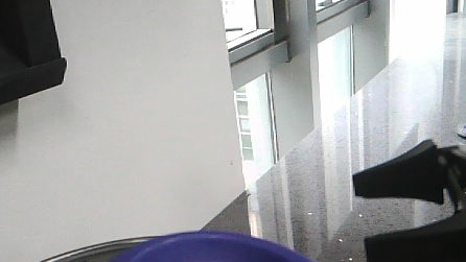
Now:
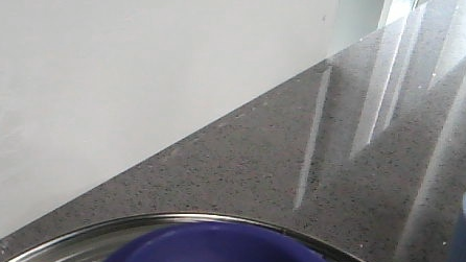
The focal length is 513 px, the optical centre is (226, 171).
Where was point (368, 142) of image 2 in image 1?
hidden
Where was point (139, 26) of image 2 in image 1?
[68, 230]
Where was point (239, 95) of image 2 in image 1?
hidden
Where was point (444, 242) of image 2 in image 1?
out of view
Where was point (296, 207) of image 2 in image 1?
out of view
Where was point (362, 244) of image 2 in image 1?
out of view
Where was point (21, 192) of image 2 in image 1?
out of view
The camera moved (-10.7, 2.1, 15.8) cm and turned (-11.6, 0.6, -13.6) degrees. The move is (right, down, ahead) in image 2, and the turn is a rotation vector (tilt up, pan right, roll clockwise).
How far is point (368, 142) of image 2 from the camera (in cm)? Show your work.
Match in image 1: hidden, so can't triangulate
Depth ≈ 56.2 cm
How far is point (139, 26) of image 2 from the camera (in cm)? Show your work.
Match in image 1: (68, 230)
Lens distortion: small
Without the rotation = (68, 230) rotated by (11.6, -0.6, 13.6) degrees = (64, 87)
Shift in x = 64 − 139 = -75 px
Pixels from centre = 64 − 226 = -162 px
Depth = (focal length × move right − pixels from centre × move ahead) ÷ shift = (513 × (-10.7) − (-162) × 15.8) ÷ (-75) = (-5489.1 − (-2559.6)) ÷ (-75) = -2929.5 ÷ (-75) = 39.1 cm
